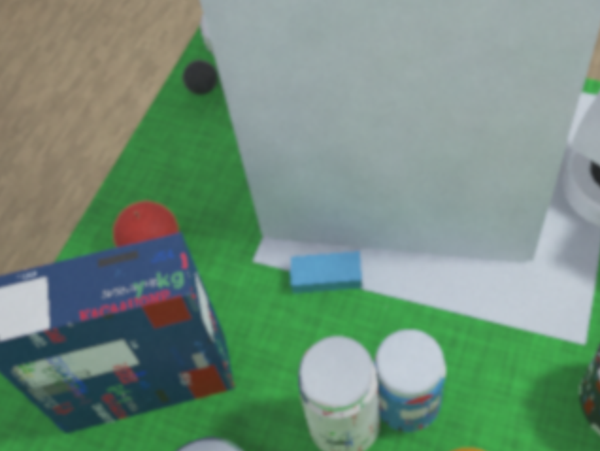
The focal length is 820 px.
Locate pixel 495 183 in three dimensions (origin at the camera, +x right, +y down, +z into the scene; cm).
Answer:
(17.9, -3.8, 73.7)

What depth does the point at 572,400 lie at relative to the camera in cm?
76.7

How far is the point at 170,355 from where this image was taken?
717 mm

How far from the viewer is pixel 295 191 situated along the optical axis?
2.644 ft

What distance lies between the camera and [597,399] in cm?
70.7

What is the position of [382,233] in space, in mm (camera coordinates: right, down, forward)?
(85, 8, 845)

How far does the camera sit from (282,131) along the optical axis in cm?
72.6

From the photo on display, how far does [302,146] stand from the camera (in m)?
0.740

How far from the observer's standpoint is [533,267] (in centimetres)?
84.5

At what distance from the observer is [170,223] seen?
0.864m

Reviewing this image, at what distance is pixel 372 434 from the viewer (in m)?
0.745

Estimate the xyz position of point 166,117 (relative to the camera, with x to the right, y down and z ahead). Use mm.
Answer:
(-160, -131, 1001)
